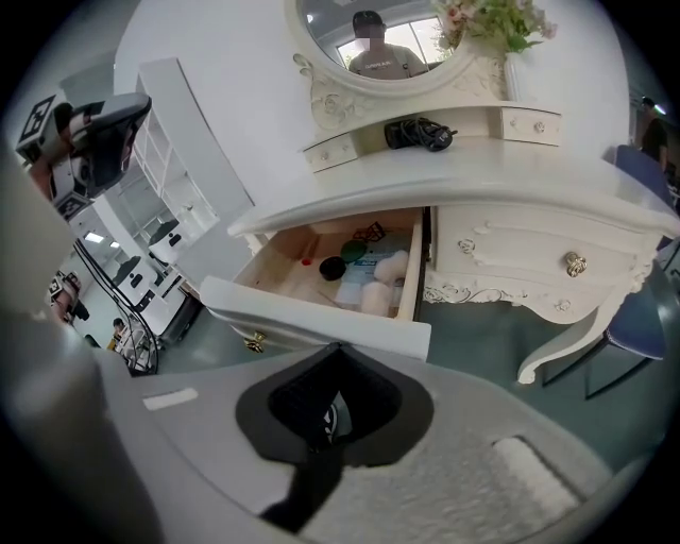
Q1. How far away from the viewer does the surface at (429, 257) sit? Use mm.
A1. ~242 millimetres.

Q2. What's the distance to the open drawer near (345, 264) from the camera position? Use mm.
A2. ~307 millimetres.

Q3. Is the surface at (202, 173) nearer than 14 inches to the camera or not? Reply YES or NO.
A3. NO.

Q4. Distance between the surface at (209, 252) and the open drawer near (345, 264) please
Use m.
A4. ~0.834 metres.

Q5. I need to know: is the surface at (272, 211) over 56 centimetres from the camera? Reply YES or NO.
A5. NO.

